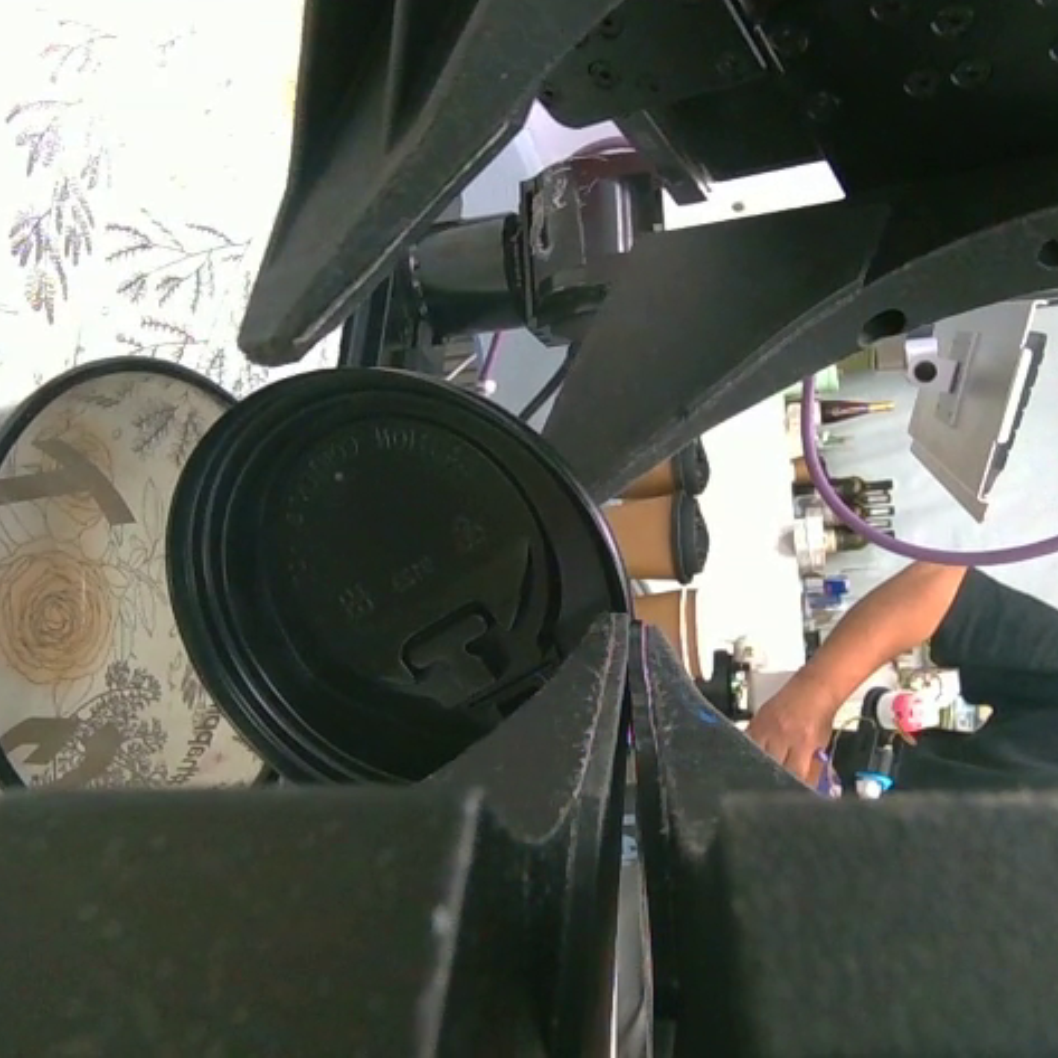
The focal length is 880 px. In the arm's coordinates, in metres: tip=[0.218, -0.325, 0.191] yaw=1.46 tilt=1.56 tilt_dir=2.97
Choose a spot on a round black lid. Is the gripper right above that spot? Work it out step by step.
Round black lid: pixel (392, 564)
Going straight down, the gripper lands at: (233, 676)
Offset right in the picture ≈ -0.005 m (as if seen from straight overhead; perspective puts the point's pixel right of the landing spot)
Offset up in the picture ≈ 0.018 m
Picture right, in the arm's axes = (cos(yaw), sin(yaw)) = (cos(1.46), sin(1.46)) = (0.111, 0.994)
Picture up, in the arm's axes = (-sin(yaw), cos(yaw)) = (-0.994, 0.111)
Move = offset right × picture right + offset up × picture up = -0.005 × (0.111, 0.994) + 0.018 × (-0.994, 0.111) = (-0.018, -0.003) m
Goal = tip + move = (0.218, -0.325) + (-0.018, -0.003) = (0.200, -0.328) m
Length of the move = √((-0.018)² + (-0.003)²) = 0.018 m
Lined up (within 0.02 m)? 0.018 < 0.02, so yes
